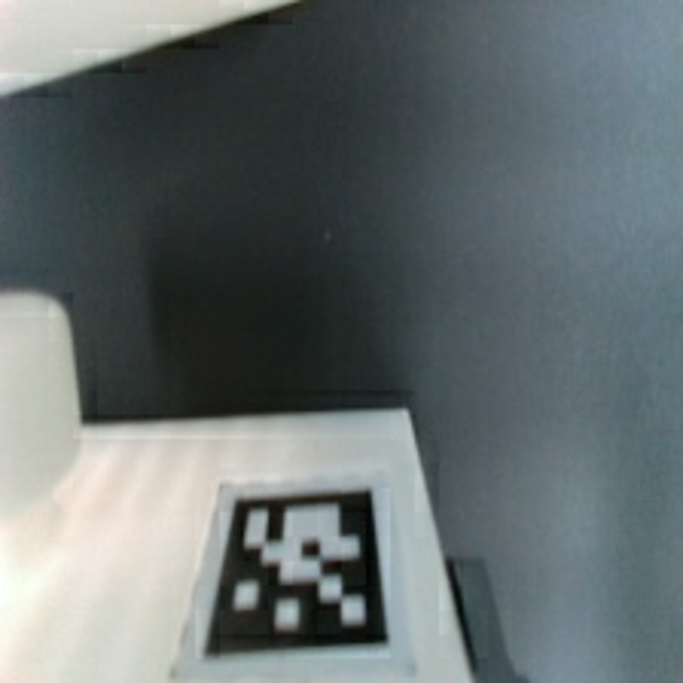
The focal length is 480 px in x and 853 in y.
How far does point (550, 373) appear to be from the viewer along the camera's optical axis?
0.086m

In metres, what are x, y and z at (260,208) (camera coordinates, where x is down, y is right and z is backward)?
(-0.012, -0.014, -0.079)

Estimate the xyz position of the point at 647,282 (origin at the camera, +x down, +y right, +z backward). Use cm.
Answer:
(-0.5, 5.3, -8.4)

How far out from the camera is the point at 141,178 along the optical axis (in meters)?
0.077

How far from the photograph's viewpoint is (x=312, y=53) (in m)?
0.075

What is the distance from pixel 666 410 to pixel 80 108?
105 millimetres

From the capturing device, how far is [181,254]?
79 mm

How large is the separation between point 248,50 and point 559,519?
73 millimetres

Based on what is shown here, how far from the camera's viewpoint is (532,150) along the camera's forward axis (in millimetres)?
80

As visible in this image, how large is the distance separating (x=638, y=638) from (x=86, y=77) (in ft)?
0.380

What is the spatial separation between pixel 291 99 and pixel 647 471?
7.6 cm

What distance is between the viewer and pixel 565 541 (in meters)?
0.092

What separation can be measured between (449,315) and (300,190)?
0.093 ft

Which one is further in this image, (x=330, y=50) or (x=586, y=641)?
(x=586, y=641)

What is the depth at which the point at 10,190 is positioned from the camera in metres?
0.076

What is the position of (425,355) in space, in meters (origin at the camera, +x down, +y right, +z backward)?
(0.002, 0.014, -0.085)

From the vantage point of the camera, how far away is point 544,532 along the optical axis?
92 mm

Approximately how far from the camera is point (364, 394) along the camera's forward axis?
0.085 meters

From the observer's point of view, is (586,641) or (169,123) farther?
(586,641)
